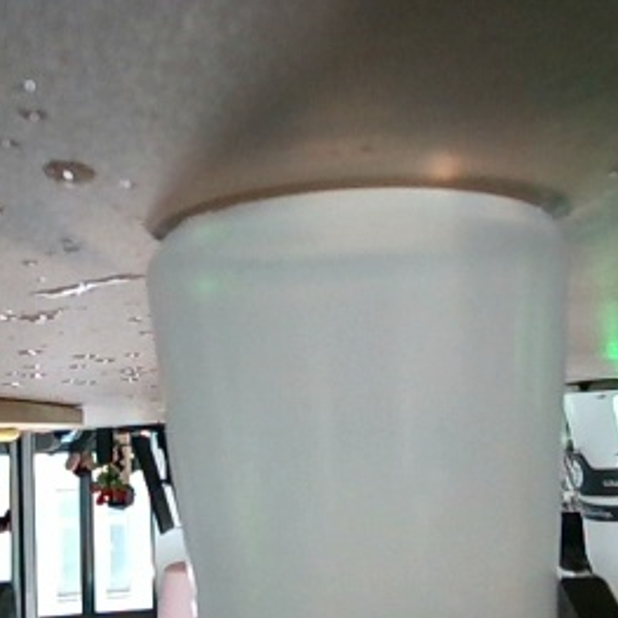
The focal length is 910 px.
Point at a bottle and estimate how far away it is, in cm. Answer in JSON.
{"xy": [358, 468], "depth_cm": 12.1}
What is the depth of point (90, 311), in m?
0.23
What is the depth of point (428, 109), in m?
0.10
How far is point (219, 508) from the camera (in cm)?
13.1
